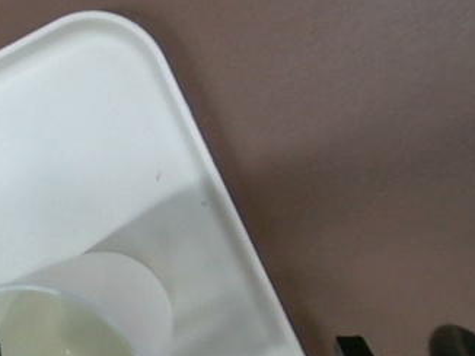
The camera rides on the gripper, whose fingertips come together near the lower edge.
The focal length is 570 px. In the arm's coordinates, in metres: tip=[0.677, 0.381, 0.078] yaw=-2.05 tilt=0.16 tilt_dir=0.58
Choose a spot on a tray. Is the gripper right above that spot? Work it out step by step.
Tray: pixel (60, 149)
Where the gripper would land: (202, 273)
Error right in the image ≈ -0.062 m
Error up in the image ≈ 0.054 m
Image right, in the arm's axes = (cos(yaw), sin(yaw)) = (cos(-2.05), sin(-2.05)) = (-0.461, -0.887)
Image up, in the arm's axes = (-sin(yaw), cos(yaw)) = (0.887, -0.461)
Move = error right × image right + error up × image up = -0.062 × (-0.461, -0.887) + 0.054 × (0.887, -0.461) = (0.076, 0.030) m
New position = tip + move = (0.677, 0.381) + (0.076, 0.030) = (0.753, 0.411) m
Length of the move = √(0.076² + 0.030²) = 0.082 m
Lined up (within 0.02 m)? 0.082 ≥ 0.02, so no
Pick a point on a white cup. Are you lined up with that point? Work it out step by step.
White cup: pixel (82, 327)
Where the gripper would land: (202, 273)
Error right in the image ≈ -0.052 m
Error up in the image ≈ -0.024 m
Image right, in the arm's axes = (cos(yaw), sin(yaw)) = (cos(-2.05), sin(-2.05)) = (-0.461, -0.887)
Image up, in the arm's axes = (-sin(yaw), cos(yaw)) = (0.887, -0.461)
Move = error right × image right + error up × image up = -0.052 × (-0.461, -0.887) + (-0.024) × (0.887, -0.461) = (0.003, 0.057) m
New position = tip + move = (0.677, 0.381) + (0.003, 0.057) = (0.680, 0.438) m
Length of the move = √(0.003² + 0.057²) = 0.057 m
Lined up (within 0.02 m)? 0.057 ≥ 0.02, so no
